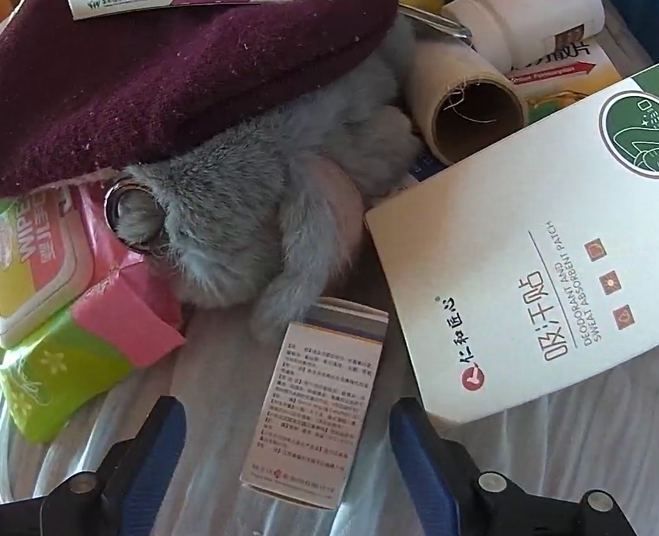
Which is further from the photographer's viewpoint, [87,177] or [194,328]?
[194,328]

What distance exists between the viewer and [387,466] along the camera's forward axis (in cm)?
11.7

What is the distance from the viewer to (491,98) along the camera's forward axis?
5.29 inches

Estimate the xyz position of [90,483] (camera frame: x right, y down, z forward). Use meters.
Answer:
(-0.050, 0.045, 0.063)

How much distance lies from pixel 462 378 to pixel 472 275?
0.090 feet

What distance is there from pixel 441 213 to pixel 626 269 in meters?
0.057

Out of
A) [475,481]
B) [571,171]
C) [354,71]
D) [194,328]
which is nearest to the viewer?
[475,481]

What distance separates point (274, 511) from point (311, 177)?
0.352ft

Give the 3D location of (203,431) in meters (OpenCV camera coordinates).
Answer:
(-0.044, 0.058, 0.127)

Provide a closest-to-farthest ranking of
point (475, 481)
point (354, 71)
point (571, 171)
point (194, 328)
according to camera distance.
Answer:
1. point (475, 481)
2. point (571, 171)
3. point (354, 71)
4. point (194, 328)

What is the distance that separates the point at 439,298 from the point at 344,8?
0.296 feet

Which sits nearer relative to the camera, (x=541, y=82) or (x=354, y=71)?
(x=354, y=71)

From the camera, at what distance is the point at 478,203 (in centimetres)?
11.0

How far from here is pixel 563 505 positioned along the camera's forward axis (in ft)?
0.212

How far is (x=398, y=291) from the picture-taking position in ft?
0.374

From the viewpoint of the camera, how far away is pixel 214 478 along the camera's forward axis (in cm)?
11.9

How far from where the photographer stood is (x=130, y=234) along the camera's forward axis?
0.109 metres

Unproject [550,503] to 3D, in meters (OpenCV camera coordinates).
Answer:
(0.051, 0.050, 0.066)

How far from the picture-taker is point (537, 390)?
0.085 m

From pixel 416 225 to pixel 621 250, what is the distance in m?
0.062

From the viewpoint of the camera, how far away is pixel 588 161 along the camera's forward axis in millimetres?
94

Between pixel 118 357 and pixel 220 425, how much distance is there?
44 millimetres

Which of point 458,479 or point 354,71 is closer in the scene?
point 458,479
